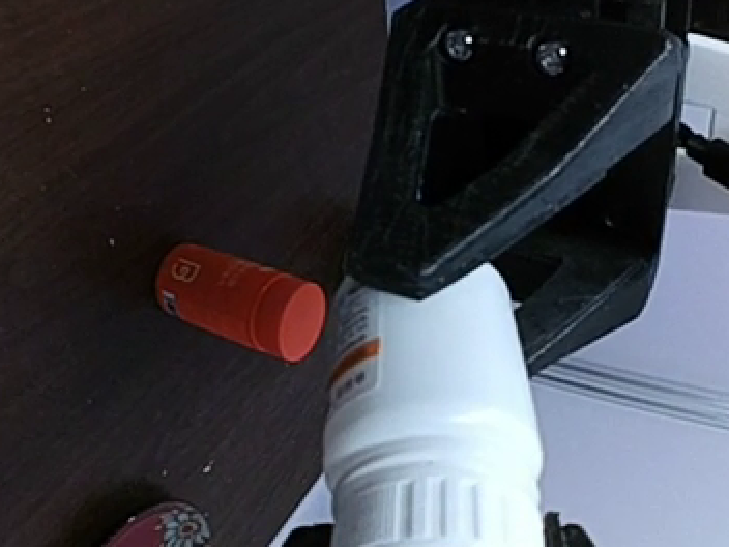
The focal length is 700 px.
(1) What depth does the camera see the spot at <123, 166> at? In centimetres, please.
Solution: About 41.4 cm
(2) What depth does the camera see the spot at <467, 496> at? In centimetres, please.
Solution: About 8.4 cm
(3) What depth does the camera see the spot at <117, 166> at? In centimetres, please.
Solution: About 40.9 cm
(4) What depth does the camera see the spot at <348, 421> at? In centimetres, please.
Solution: About 9.7 cm
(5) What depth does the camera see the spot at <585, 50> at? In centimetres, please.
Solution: About 13.3 cm
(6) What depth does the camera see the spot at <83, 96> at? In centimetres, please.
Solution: About 37.2 cm
